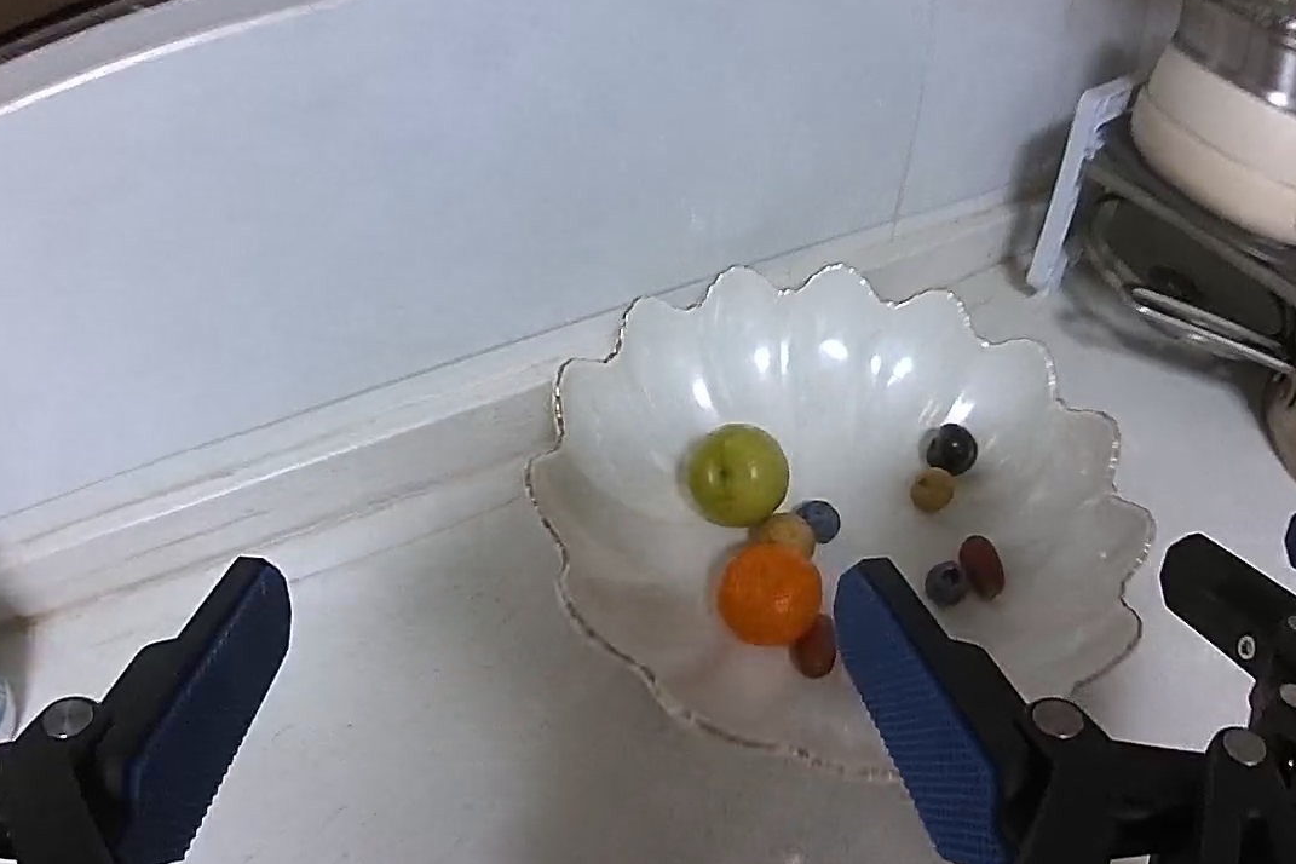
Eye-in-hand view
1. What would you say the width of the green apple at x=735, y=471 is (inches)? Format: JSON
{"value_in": 1.8}
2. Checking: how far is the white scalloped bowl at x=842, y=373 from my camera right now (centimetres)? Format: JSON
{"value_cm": 39.1}
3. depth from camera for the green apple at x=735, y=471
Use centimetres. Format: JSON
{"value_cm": 32.1}
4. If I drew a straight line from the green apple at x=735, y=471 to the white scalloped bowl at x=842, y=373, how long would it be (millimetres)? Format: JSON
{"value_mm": 113}
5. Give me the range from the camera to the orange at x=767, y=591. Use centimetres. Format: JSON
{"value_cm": 27.9}
